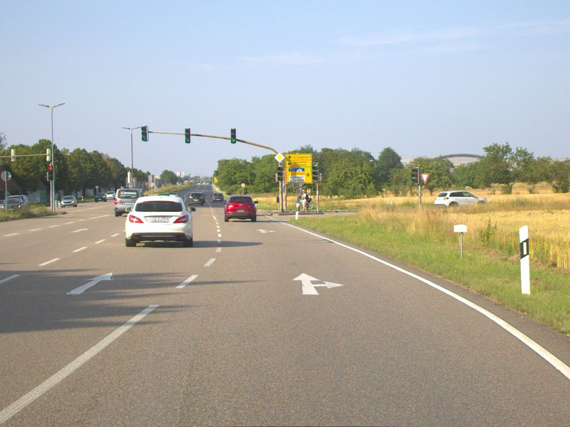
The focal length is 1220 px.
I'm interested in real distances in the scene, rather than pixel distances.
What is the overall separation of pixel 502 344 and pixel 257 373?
10.3 feet

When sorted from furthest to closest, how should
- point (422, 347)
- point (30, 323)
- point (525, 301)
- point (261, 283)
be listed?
point (261, 283) → point (525, 301) → point (30, 323) → point (422, 347)

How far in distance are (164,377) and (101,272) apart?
1300cm

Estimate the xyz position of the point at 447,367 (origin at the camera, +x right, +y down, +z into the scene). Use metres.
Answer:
(1.44, 1.36, 10.80)

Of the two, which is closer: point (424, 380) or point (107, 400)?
point (107, 400)

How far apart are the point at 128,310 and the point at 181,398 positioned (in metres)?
6.78

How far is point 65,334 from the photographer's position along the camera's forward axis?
43.0 ft

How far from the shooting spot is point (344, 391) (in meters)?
9.51

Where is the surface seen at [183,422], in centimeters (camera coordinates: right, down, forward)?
(-68, 140, 825)

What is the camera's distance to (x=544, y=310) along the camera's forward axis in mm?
15598

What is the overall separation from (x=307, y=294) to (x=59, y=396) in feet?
30.4

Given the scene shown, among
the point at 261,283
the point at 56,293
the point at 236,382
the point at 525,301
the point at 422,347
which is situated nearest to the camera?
the point at 236,382

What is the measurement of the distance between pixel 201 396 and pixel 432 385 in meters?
1.86

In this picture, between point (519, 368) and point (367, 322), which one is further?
point (367, 322)

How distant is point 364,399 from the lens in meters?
8.99

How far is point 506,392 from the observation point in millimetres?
9402

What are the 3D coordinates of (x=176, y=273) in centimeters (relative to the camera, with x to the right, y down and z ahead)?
(-205, 111, 2300)

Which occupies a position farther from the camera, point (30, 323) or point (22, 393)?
point (30, 323)

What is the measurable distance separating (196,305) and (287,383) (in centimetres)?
682

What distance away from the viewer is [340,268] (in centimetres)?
2469

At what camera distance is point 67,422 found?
8108 millimetres

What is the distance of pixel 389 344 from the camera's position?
12.4 metres

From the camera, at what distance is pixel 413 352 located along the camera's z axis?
1173 centimetres
